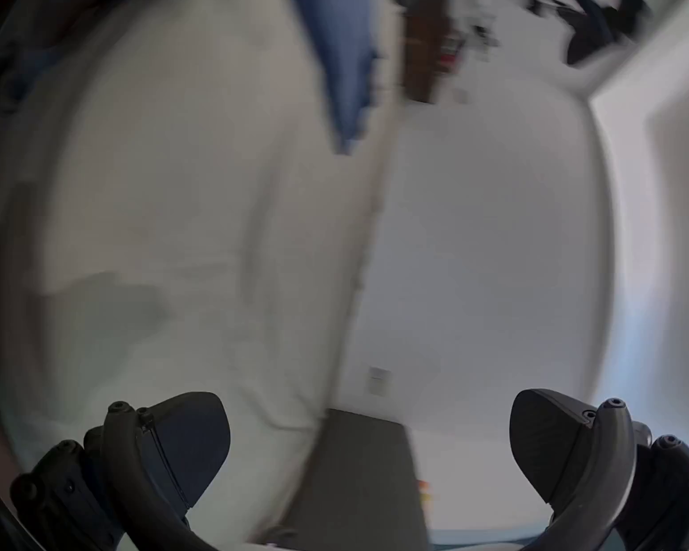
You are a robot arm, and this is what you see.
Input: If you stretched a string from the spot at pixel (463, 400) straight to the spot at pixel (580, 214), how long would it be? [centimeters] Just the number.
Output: 144.5
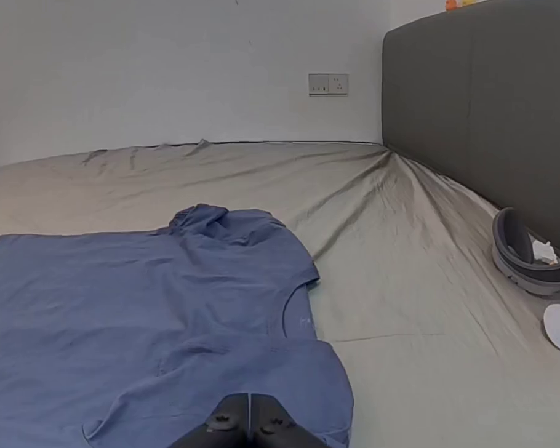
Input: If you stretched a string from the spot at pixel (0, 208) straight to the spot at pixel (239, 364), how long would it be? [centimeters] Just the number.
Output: 94.7
